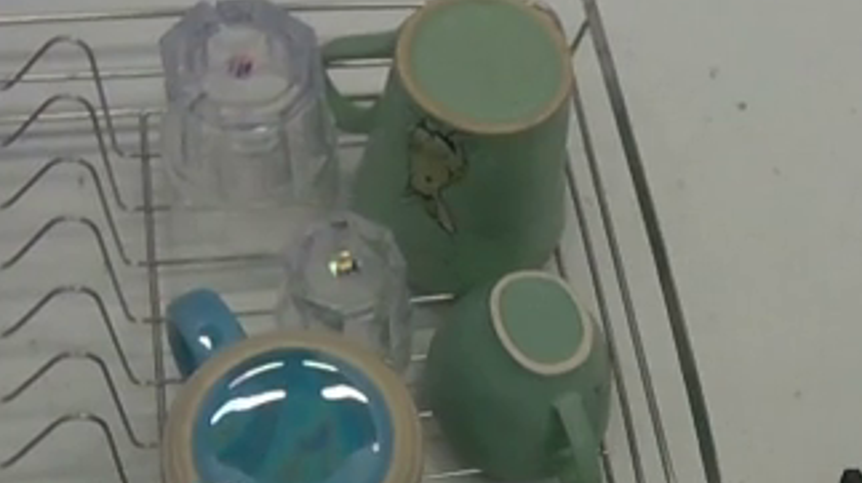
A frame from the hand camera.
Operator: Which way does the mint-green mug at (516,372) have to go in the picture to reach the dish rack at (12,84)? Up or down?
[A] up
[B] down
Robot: A
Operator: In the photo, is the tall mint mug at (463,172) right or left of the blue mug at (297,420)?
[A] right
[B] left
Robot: A
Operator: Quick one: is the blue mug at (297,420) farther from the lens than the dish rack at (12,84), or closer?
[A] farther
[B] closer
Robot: B
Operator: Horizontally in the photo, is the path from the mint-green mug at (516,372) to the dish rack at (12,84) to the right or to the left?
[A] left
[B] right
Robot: A
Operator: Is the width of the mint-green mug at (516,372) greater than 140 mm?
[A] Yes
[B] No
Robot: B
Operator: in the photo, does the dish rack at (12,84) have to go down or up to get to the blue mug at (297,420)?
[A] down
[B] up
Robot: A
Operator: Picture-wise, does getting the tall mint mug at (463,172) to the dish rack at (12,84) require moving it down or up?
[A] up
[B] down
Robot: A
